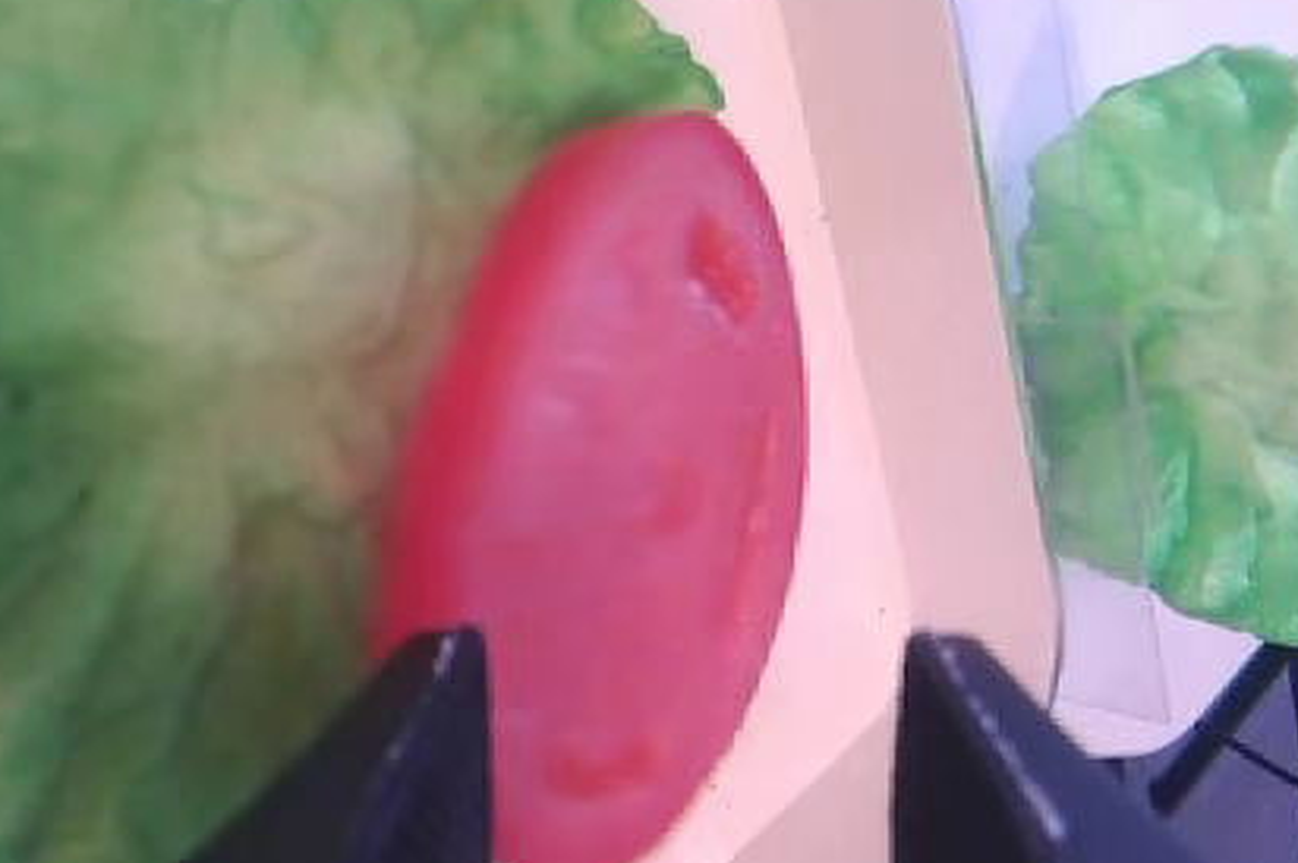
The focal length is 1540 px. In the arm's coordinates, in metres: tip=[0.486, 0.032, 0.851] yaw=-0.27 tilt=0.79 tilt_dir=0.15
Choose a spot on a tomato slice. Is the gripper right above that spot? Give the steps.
Tomato slice: at (606, 483)
Spot straight below the gripper: (458, 615)
Offset right in the image ≈ 0.018 m
Offset up in the image ≈ 0.010 m
Image right, in the arm's axes = (cos(yaw), sin(yaw)) = (cos(-0.27), sin(-0.27)) = (0.964, -0.267)
Image up, in the arm's axes = (-sin(yaw), cos(yaw)) = (0.267, 0.964)
Move = offset right × image right + offset up × image up = 0.018 × (0.964, -0.267) + 0.010 × (0.267, 0.964) = (0.020, 0.005) m
Target = tip + move = (0.486, 0.032) + (0.020, 0.005) = (0.506, 0.037) m
Distance to move = √(0.020² + 0.005²) = 0.021 m
Lined up (within 0.02 m)? 0.021 ≥ 0.02, so no
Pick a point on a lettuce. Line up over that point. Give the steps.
Lettuce: at (89, 281)
Spot straight below the gripper: (458, 615)
Offset right in the image ≈ -0.025 m
Offset up in the image ≈ 0.031 m
Image right, in the arm's axes = (cos(yaw), sin(yaw)) = (cos(-0.27), sin(-0.27)) = (0.964, -0.267)
Image up, in the arm's axes = (-sin(yaw), cos(yaw)) = (0.267, 0.964)
Move = offset right × image right + offset up × image up = -0.025 × (0.964, -0.267) + 0.031 × (0.267, 0.964) = (-0.016, 0.037) m
Target = tip + move = (0.486, 0.032) + (-0.016, 0.037) = (0.470, 0.069) m
Distance to move = √((-0.016)² + 0.037²) = 0.040 m
Already lined up (within 0.02 m)? 0.040 ≥ 0.02, so no
